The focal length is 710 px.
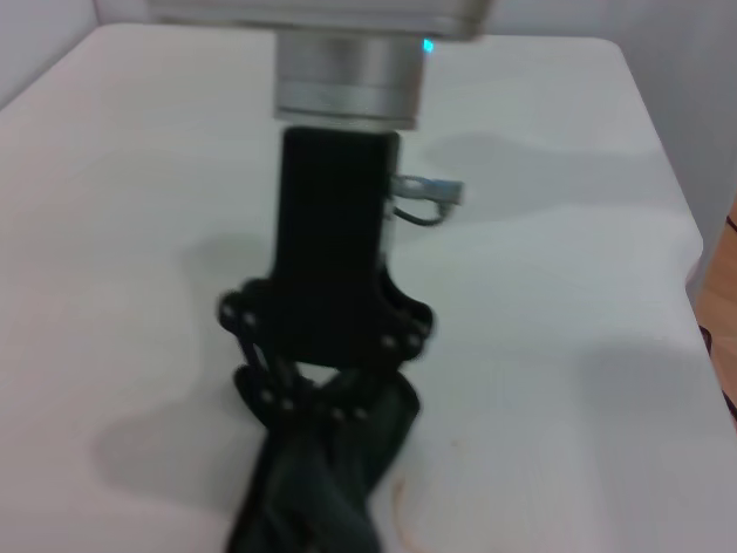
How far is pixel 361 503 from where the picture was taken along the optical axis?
30.4cm

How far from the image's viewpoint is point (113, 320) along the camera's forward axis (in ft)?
1.445

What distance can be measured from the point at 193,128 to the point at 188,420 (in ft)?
1.131

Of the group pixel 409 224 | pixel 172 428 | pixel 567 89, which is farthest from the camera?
pixel 567 89

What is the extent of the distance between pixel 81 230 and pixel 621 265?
381mm

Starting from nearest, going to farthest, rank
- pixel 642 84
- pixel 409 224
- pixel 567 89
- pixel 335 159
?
pixel 335 159, pixel 409 224, pixel 567 89, pixel 642 84

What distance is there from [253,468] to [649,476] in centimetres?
19.5

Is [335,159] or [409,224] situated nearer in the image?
[335,159]

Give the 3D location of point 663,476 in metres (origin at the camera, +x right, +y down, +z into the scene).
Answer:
(0.144, 0.098, 0.354)

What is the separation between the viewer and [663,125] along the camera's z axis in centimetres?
88.2

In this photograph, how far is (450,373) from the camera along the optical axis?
40.8 cm

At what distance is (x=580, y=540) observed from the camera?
0.326m

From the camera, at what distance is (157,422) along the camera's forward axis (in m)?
0.378

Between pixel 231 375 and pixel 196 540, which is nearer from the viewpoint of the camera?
pixel 196 540

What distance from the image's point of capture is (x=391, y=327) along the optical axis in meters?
0.297

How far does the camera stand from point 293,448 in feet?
0.994

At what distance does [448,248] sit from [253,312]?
22.5 centimetres

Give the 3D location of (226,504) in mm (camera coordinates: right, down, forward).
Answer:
(-67, 108, 339)

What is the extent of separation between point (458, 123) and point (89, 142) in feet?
1.073

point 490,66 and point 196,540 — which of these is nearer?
point 196,540

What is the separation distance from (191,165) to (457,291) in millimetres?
262

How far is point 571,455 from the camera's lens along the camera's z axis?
1.193 ft

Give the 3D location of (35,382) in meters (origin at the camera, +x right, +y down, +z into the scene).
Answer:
(-0.186, 0.059, 0.400)
